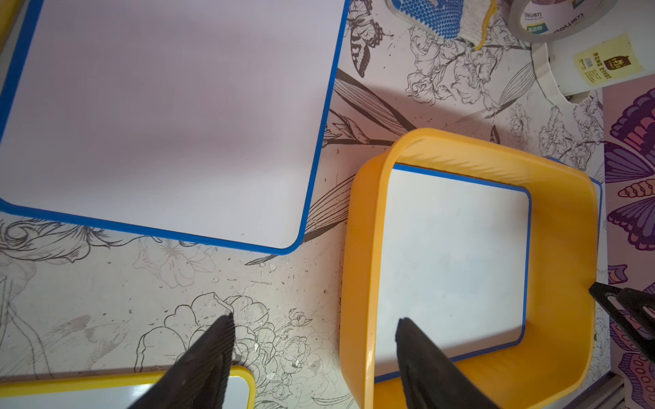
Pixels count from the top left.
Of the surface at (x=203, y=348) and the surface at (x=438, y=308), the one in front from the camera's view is the surface at (x=203, y=348).
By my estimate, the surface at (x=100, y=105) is 6 inches from the camera.
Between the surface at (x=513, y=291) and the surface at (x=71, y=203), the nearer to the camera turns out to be the surface at (x=71, y=203).
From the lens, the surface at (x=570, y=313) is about 12 inches away.
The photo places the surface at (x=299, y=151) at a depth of 8 inches.
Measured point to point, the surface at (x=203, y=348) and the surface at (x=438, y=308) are 11 inches apart.
